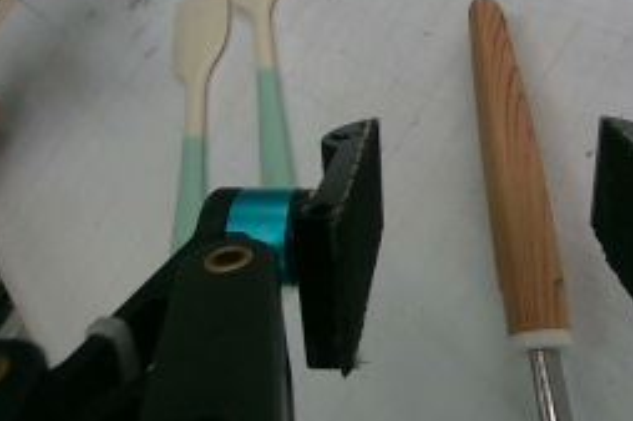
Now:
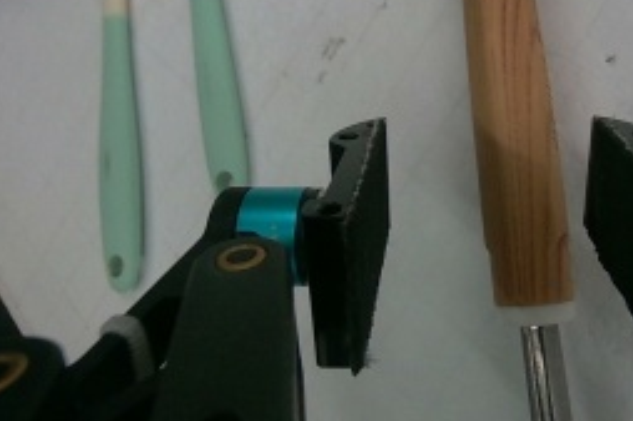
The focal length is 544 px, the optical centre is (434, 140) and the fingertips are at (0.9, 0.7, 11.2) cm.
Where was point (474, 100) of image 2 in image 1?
[487, 182]
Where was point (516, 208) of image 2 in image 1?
[521, 255]
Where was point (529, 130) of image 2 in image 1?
[529, 201]
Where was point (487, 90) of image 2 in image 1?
[496, 173]
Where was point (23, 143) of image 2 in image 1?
[97, 243]
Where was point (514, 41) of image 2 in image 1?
[515, 138]
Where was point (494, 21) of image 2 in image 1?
[500, 124]
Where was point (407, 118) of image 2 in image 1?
[433, 206]
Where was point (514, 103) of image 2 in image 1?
[517, 180]
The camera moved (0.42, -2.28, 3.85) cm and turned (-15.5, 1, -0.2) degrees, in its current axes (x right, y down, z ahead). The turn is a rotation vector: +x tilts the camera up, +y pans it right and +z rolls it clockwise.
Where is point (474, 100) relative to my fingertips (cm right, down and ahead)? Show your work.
In image 1: (487, 182)
Lens distortion: small
With the camera's turn undone = (487, 182) rotated by (15.5, -1, 0.2) degrees = (478, 34)
Disparity in y = 34 − 100 = -66 px
Pixels from centre = 34 − 140 = -106 px
Depth = (focal length × move down − pixels from centre × move ahead) / disparity = (544 × (-2.28) − (-106) × 3.85) / (-66) = (-1240.32 − (-408.1)) / (-66) = -832.22 / (-66) = 12.6 cm
Right of the camera = (x − centre x) × depth / focal length = (474 − 434) × 12.6 / 544 = 0.9 cm
Down from the camera = (y − centre y) × depth / focal length = (100 − 140) × 12.6 / 544 = -0.9 cm
From the fingertips = (right, down, depth) − fingertips = (0.9, -0.9, 12.6) − (0.9, 0.7, 11.2) = (0.0, -1.6, 1.4) cm
Is that point where the fingertips would close? no
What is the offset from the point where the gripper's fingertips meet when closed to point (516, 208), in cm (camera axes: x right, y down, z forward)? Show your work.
In image 1: (521, 255)
Lens distortion: small
With the camera's turn undone = (521, 255) rotated by (15.5, -1, 0.2) degrees = (509, 106)
Disparity in y = 106 − 208 = -102 px
Pixels from centre = 106 − 140 = -34 px
Depth = (focal length × move down − pixels from centre × move ahead) / disparity = (544 × (-2.28) − (-34) × 3.85) / (-102) = (-1240.32 − (-130.9)) / (-102) = -1109.42 / (-102) = 10.9 cm
Right of the camera = (x − centre x) × depth / focal length = (516 − 434) × 10.9 / 544 = 1.6 cm
Down from the camera = (y − centre y) × depth / focal length = (208 − 140) × 10.9 / 544 = 1.4 cm
From the fingertips = (right, down, depth) − fingertips = (1.6, 1.4, 10.9) − (0.9, 0.7, 11.2) = (0.7, 0.7, -0.3) cm
Is that point where the fingertips would close? yes
